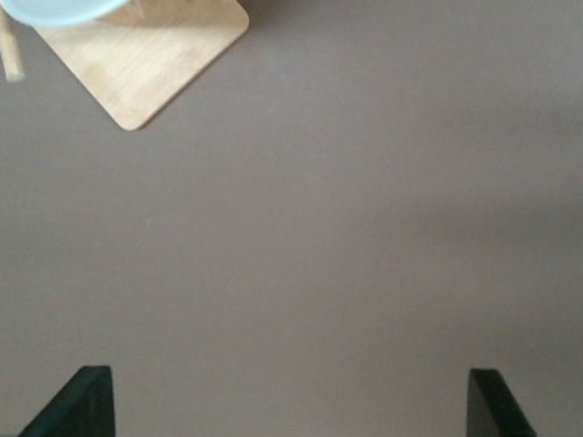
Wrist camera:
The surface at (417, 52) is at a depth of 53.2 centimetres.
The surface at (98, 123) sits 58.8 centimetres from the camera.
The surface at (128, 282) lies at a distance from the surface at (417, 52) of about 36.0 centimetres.
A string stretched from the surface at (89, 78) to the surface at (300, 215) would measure 23.7 centimetres.
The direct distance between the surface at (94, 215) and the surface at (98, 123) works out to 9.1 centimetres.
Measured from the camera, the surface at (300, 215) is 58.0 centimetres away.
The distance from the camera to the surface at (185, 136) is 57.8 centimetres.
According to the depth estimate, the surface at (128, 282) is 61.9 centimetres from the camera.
